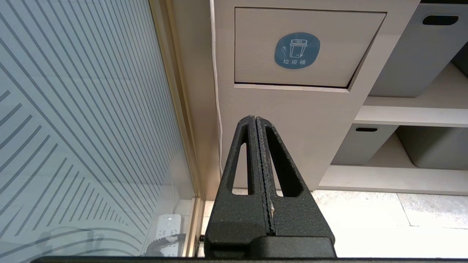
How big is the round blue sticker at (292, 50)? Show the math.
Physical size ≈ 9.5 cm
Edge pixels: (275, 50), (319, 50)
Apparent size = 319 - 275 = 44 px
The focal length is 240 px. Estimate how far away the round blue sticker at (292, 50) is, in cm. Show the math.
Depth = focal length · physical size / apparent size = 240 · 9.5 / 44 = 51.8 cm
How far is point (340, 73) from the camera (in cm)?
56.0
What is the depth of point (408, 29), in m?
0.554
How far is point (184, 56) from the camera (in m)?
0.448
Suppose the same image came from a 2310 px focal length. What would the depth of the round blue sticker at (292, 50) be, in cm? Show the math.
Depth = focal length · physical size / apparent size = 2310 · 9.5 / 44 = 498.8 cm
